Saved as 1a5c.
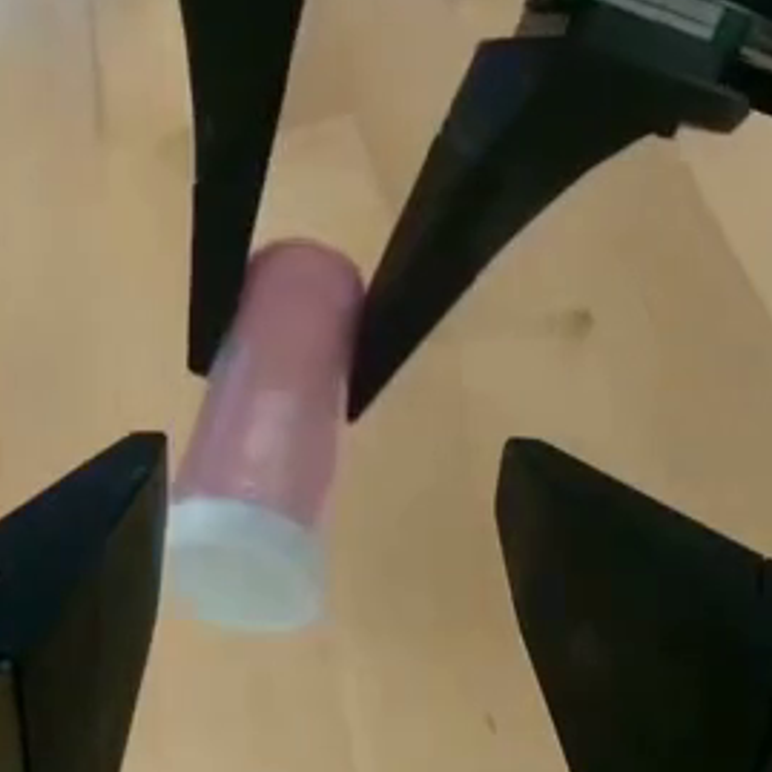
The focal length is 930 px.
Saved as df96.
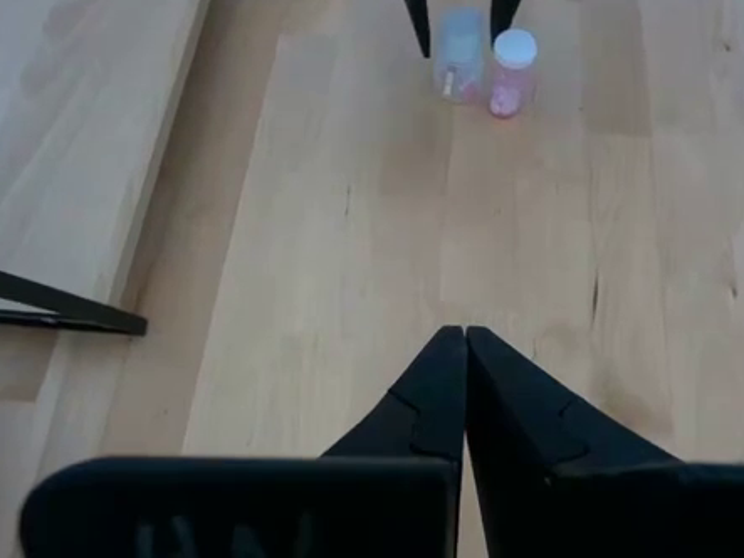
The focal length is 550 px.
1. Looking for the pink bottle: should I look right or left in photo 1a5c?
Left
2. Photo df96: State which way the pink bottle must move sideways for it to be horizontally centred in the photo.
Left
